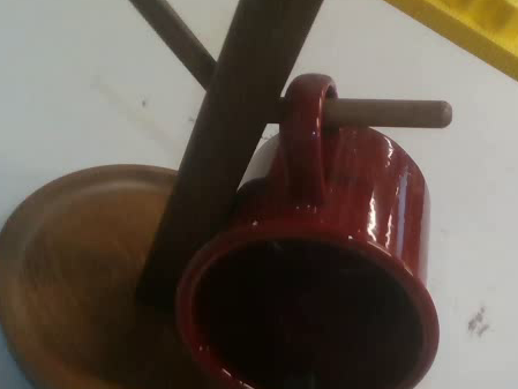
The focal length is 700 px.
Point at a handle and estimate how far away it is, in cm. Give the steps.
Position in the image: (307, 95)
Edges: (297, 199), (312, 74)
Size in the image = √((312 - 297)² + (199 - 74)²) = 126 px
Physical size ≈ 4.4 cm
Distance = focal length × physical size / size in the image = 700 × 4.4 / 126 = 24.4 cm
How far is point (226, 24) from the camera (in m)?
0.51
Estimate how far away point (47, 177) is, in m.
0.36
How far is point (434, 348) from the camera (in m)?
0.26
